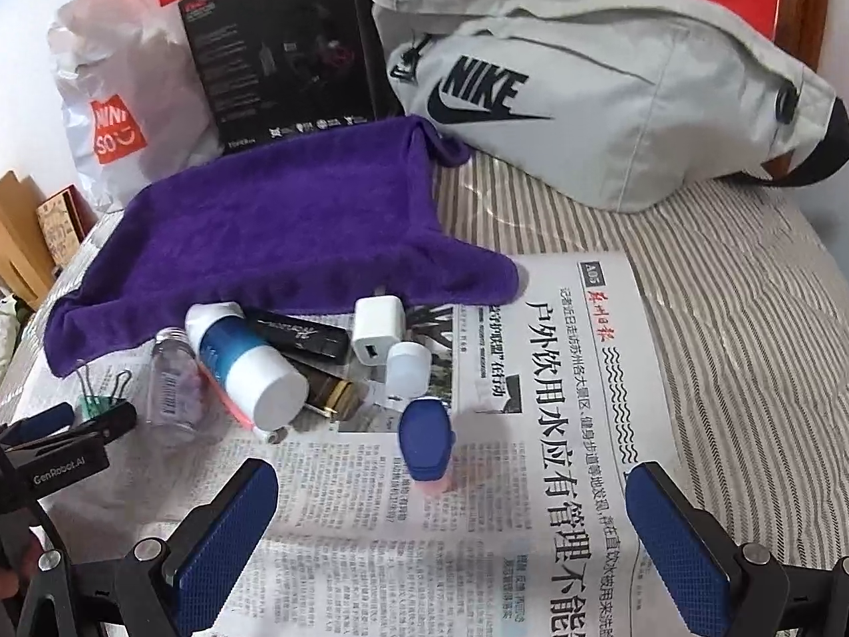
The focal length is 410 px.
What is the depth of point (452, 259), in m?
0.23
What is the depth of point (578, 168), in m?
0.28
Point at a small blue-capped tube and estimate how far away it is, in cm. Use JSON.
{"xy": [424, 436], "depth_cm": 16.3}
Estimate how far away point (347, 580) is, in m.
0.15
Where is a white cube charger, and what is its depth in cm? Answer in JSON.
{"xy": [378, 329], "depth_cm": 21.1}
